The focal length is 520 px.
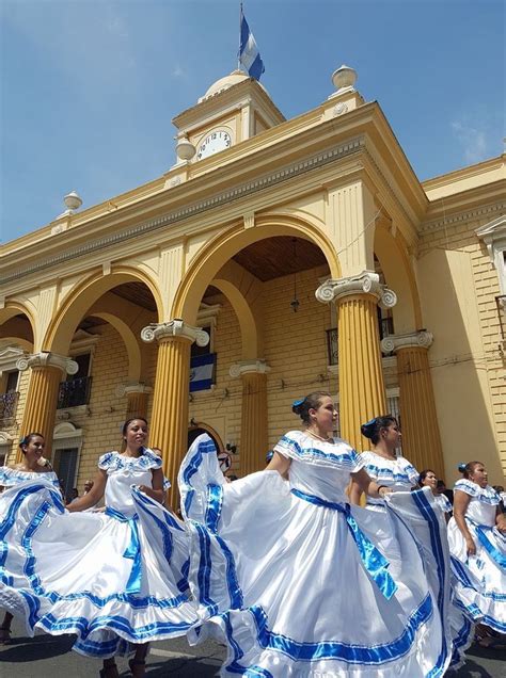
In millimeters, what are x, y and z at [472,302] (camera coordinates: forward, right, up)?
(11234, 4694, 788)

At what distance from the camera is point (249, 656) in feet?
9.18

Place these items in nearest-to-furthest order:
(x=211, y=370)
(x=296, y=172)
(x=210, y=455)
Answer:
(x=210, y=455) < (x=296, y=172) < (x=211, y=370)

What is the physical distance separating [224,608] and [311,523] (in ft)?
2.32

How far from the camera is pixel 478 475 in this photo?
17.7 ft

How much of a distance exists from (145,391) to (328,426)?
42.3 feet

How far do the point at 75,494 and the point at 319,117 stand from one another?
12.1 metres

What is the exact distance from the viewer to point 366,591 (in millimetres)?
3107

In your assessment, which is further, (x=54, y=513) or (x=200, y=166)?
(x=200, y=166)

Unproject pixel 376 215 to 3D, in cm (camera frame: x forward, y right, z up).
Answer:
(978, 230, 230)

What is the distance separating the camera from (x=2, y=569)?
4004 mm

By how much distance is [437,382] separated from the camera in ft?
36.8

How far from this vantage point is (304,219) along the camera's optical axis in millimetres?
10156

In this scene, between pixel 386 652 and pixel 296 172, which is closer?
pixel 386 652

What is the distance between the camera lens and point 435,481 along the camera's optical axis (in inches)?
268

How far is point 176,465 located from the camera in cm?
1026

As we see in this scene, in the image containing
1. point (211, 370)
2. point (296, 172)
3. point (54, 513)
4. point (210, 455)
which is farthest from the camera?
point (211, 370)

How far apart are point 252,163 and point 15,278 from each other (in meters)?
8.18

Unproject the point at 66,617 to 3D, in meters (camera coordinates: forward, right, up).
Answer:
(3.46, -1.23, -1.84)

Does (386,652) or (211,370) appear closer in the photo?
(386,652)

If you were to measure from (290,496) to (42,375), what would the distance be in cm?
1125

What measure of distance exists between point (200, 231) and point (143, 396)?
633 centimetres

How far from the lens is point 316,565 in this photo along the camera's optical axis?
3.09m
